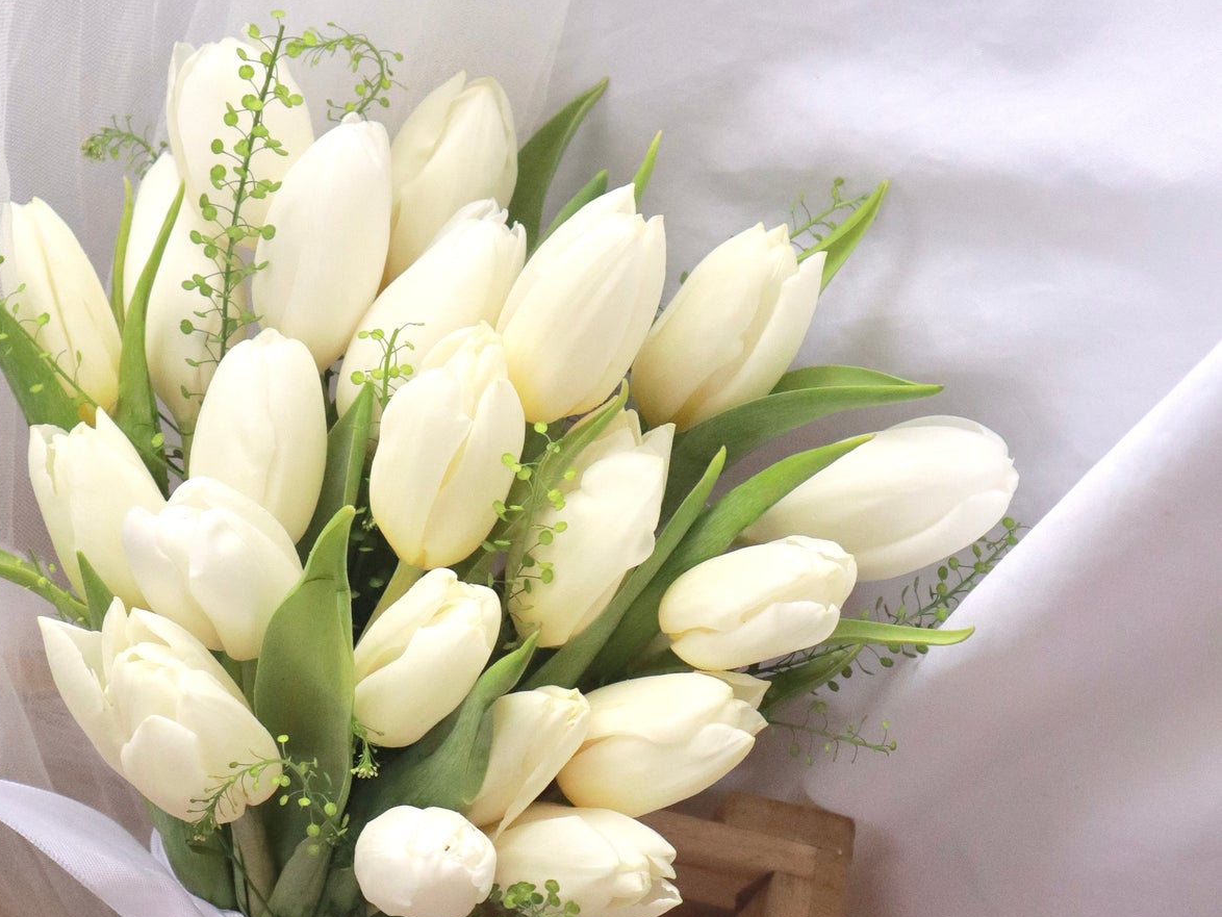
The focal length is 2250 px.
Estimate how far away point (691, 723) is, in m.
0.502
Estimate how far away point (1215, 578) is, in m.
0.578
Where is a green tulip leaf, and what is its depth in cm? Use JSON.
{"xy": [311, 688], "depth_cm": 49.4}
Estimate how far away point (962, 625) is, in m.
0.601
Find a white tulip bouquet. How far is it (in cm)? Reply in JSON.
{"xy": [433, 505], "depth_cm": 49.1}
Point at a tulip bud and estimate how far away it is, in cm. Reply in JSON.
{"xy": [174, 294], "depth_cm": 52.9}
